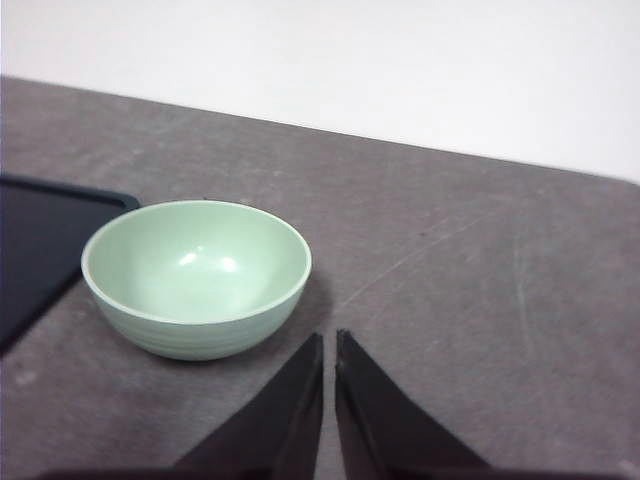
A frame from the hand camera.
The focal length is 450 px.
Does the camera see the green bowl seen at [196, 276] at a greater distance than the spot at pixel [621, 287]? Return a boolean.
false
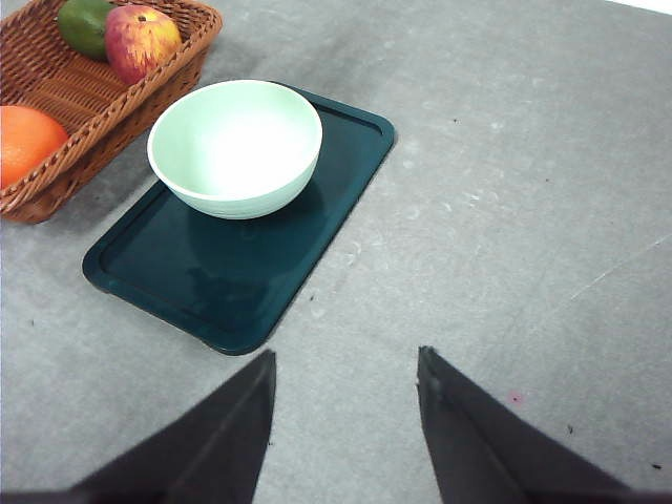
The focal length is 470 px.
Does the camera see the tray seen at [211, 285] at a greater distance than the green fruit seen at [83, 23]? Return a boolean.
false
